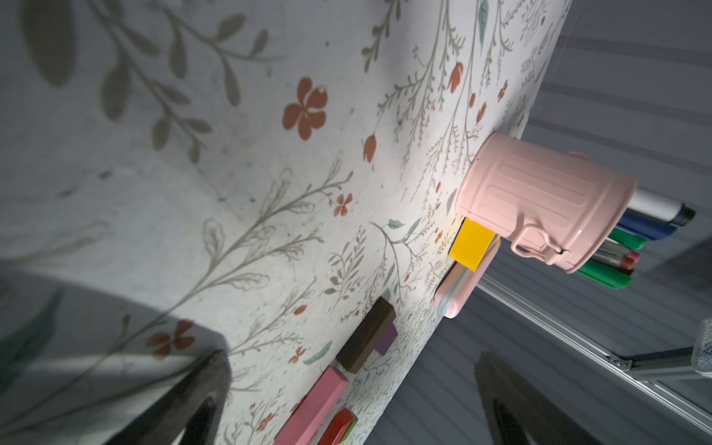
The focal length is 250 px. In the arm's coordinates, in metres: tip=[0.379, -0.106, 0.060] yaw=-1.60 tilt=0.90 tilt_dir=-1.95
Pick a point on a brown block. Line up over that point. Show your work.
Brown block: at (359, 346)
Where the gripper would land: (287, 298)
Gap right in the picture ≈ 0.040 m
Gap up in the picture ≈ -0.105 m
Picture right, in the arm's axes = (cos(yaw), sin(yaw)) = (cos(-1.60), sin(-1.60)) = (-0.029, -1.000)
Picture up, in the arm's axes = (-sin(yaw), cos(yaw)) = (1.000, -0.029)
Move = gap right × picture right + gap up × picture up = 0.040 × (-0.029, -1.000) + (-0.105) × (1.000, -0.029) = (-0.106, -0.037) m
Goal = tip + move = (0.379, -0.106) + (-0.106, -0.037) = (0.273, -0.143) m
Distance to move = √((-0.106)² + (-0.037)²) = 0.112 m
Lined up already (within 0.02 m)? 0.112 ≥ 0.02, so no
